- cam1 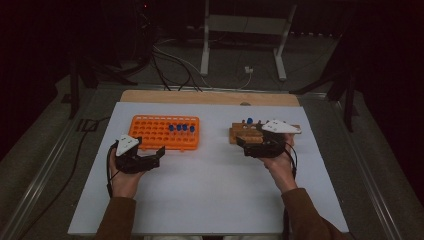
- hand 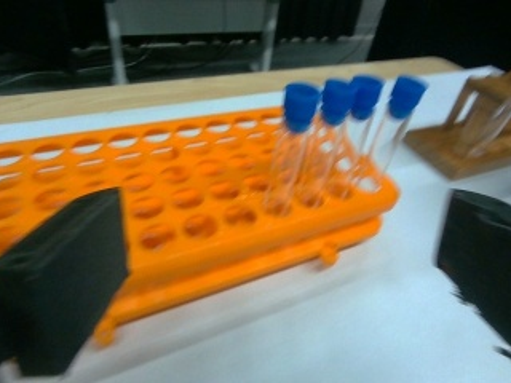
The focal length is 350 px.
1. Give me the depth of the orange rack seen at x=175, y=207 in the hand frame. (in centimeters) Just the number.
18.7
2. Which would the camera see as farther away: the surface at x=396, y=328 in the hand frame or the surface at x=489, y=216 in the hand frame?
surface at x=396, y=328 in the hand frame
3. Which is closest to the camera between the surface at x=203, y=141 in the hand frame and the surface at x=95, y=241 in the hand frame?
surface at x=95, y=241 in the hand frame
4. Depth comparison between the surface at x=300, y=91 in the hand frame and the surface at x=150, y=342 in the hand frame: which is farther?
surface at x=150, y=342 in the hand frame
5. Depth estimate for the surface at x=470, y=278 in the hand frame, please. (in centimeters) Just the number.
7.7
